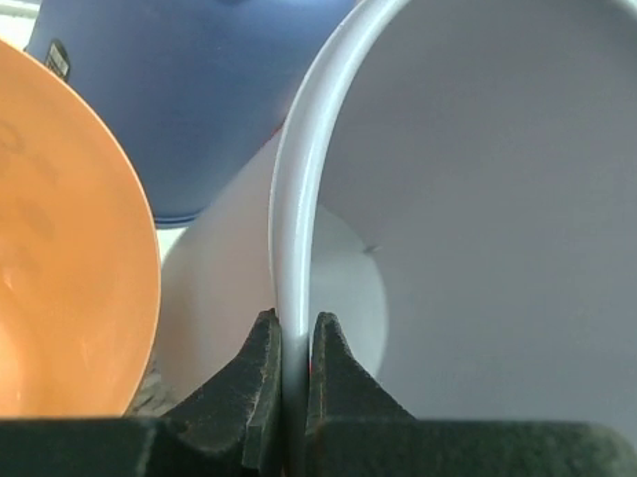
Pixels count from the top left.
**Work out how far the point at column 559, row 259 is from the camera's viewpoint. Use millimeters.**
268

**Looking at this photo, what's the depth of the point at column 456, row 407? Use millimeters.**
278

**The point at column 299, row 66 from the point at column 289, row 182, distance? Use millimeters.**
294

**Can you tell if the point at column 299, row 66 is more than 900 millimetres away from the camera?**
no

